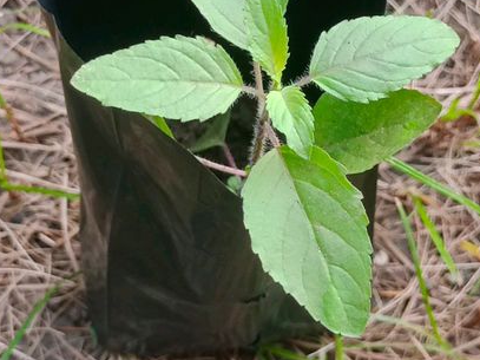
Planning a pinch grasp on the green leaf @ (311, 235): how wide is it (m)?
0.035 metres
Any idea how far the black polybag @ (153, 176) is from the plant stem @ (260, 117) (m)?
0.040 metres
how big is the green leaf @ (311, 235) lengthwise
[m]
0.061 metres
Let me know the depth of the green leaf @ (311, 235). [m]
0.413 metres
